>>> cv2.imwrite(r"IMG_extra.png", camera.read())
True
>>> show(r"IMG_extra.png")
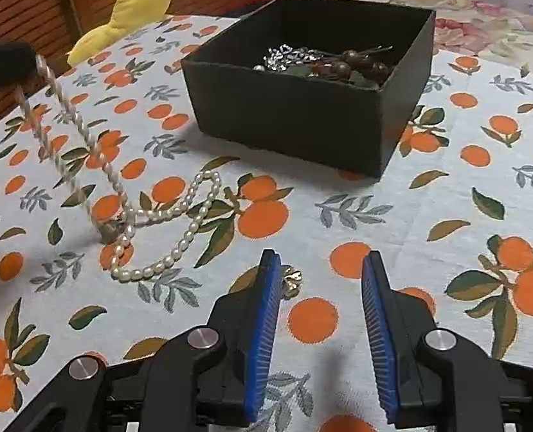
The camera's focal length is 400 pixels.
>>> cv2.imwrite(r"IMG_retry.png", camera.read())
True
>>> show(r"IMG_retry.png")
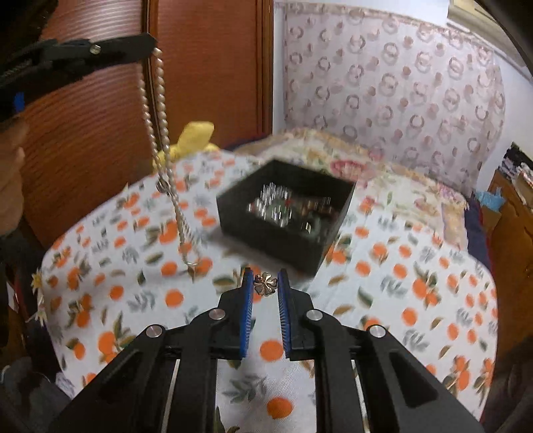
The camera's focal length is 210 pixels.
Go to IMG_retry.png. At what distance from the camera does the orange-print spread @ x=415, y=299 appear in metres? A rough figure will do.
Around 0.18 m.
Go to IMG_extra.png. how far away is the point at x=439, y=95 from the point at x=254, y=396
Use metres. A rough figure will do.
Close to 0.26 m.
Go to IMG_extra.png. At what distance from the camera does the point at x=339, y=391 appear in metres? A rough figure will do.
The depth is 0.14 m.
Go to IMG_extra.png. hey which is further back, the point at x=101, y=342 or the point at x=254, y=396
The point at x=101, y=342 is the farther one.
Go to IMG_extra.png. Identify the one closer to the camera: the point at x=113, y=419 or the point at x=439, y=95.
The point at x=113, y=419.
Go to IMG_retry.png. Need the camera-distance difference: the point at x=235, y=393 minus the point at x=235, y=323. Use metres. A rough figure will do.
Approximately 0.05 m.
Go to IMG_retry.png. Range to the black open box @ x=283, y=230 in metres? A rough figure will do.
That's 0.19 m.
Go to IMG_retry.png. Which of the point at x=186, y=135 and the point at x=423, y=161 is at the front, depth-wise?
The point at x=186, y=135, by the look of it.
